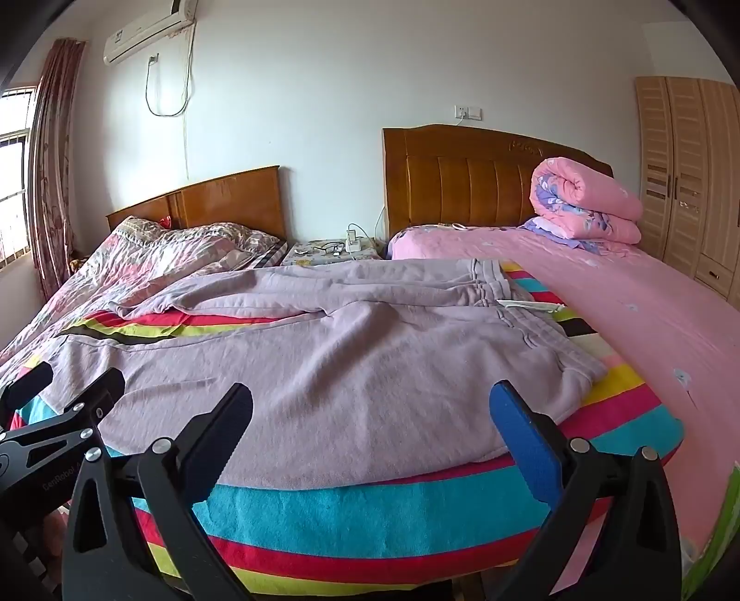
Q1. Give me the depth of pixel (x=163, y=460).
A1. around 0.05 m

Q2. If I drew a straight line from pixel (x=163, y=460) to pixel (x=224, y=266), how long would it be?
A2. around 1.37 m

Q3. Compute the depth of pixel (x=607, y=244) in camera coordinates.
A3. around 1.13 m

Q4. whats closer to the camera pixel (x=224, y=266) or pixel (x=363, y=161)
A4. pixel (x=224, y=266)

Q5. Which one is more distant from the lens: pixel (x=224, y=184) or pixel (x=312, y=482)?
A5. pixel (x=224, y=184)

